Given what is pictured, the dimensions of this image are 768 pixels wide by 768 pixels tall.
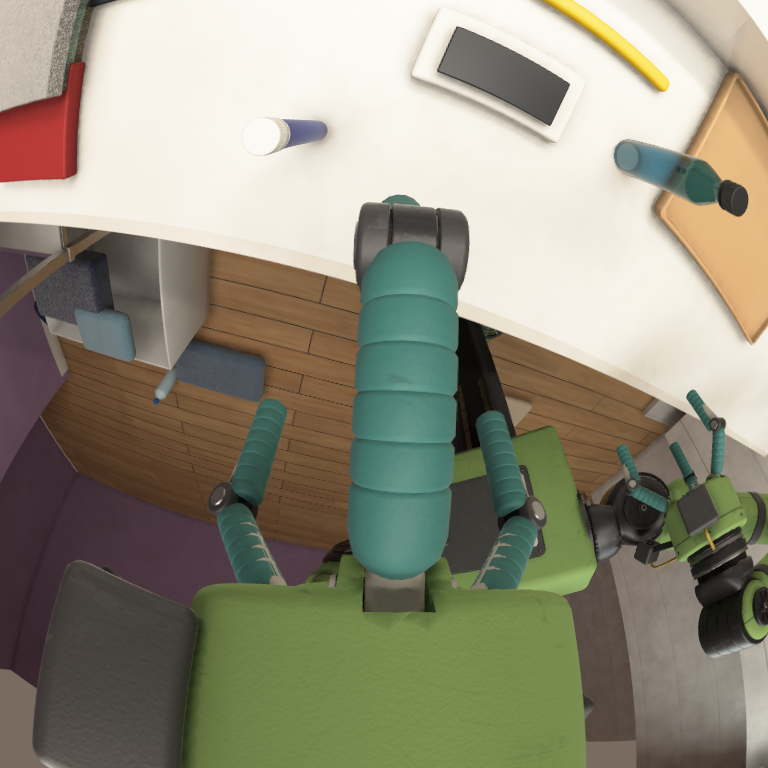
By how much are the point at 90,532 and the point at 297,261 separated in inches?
165.73

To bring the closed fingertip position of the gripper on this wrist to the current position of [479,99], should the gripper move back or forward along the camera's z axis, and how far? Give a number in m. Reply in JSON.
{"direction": "forward", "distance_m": 0.050}

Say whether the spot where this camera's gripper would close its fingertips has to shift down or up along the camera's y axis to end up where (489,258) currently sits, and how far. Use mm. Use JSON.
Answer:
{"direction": "up", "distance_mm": 110}

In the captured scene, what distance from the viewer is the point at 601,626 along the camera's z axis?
2.516m

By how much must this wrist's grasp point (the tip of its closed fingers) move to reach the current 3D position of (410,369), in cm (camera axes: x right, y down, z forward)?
(0.2, 0.6, -9.2)

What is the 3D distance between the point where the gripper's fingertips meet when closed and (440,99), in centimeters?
22.7

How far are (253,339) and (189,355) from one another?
1.131ft

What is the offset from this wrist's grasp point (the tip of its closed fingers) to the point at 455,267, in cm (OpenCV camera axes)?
(0.9, -0.8, -8.6)

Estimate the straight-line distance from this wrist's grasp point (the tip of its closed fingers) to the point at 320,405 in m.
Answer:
1.674

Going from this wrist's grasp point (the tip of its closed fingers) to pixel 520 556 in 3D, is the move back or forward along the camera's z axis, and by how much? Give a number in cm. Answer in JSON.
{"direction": "back", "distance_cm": 3.8}

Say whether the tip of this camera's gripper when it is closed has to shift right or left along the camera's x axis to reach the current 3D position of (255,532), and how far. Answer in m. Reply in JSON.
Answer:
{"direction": "left", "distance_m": 0.044}

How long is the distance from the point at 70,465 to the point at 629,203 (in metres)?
4.757

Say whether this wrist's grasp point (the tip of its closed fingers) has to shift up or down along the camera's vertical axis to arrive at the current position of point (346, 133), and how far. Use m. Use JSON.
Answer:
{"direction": "up", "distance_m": 0.193}

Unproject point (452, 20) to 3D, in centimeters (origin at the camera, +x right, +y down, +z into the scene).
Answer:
(4.9, -26.2, 13.5)

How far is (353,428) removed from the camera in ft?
0.140

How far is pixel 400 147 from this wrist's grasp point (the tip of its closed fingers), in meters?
0.206

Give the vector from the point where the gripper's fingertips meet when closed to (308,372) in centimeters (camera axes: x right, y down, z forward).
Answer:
(-36.8, -4.8, 147.4)

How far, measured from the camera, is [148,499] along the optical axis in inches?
116.38

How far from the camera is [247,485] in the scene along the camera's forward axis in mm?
112

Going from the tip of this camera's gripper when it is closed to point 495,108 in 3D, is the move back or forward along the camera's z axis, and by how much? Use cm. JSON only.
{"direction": "forward", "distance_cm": 5.4}
